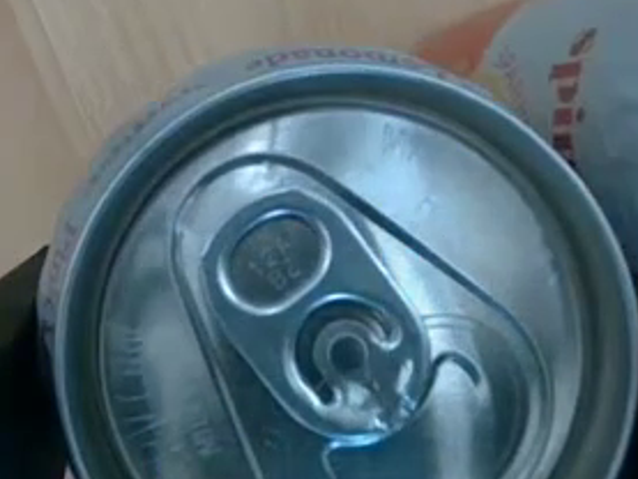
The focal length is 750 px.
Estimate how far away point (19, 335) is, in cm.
7.6
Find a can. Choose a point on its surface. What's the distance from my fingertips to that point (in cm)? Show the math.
Where the fingertips would meet: pixel (303, 292), depth ~ 10.9 cm
Can: pixel (339, 316), depth ~ 7.9 cm
Ahead = object depth - fingertip depth = 7.9 - 10.9 = -3.0 cm
Right of the fingertips ~ 0.1 cm
Down from the fingertips ~ -0.2 cm
Distance = sqrt(ahead**2 + right**2 + down**2) = sqrt((-3.0)**2 + 0.1**2 + (-0.2)**2) = 3.0 cm
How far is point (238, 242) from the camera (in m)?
0.08
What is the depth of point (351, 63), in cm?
8.0
